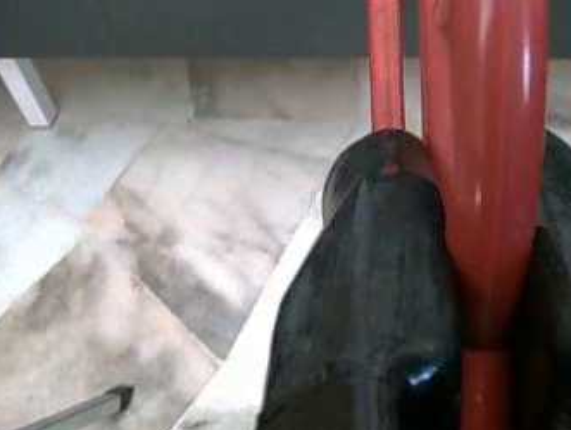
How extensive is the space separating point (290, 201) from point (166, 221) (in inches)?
7.58

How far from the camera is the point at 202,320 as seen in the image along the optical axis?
0.980m

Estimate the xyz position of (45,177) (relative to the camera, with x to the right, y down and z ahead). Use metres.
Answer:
(-0.394, -0.065, 1.207)

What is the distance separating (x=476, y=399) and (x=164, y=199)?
3.592 ft

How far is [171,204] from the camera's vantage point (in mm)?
1132

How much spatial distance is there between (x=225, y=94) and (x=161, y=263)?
38.9 centimetres

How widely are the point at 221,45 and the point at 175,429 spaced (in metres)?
0.489

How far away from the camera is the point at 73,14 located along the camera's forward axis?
36.96 inches

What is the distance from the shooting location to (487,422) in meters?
0.065

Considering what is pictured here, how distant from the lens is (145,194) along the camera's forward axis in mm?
1153

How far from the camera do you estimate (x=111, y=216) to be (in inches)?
44.39

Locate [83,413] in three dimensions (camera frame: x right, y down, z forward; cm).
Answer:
(-22.7, 22.4, 83.6)

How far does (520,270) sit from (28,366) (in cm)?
99.2

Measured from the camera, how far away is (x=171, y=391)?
91.6cm

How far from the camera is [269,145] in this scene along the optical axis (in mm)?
1195

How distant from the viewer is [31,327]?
39.72 inches

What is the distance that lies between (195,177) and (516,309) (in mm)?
1115

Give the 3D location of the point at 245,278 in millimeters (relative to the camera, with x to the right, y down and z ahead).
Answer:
(-54, 89, 1014)
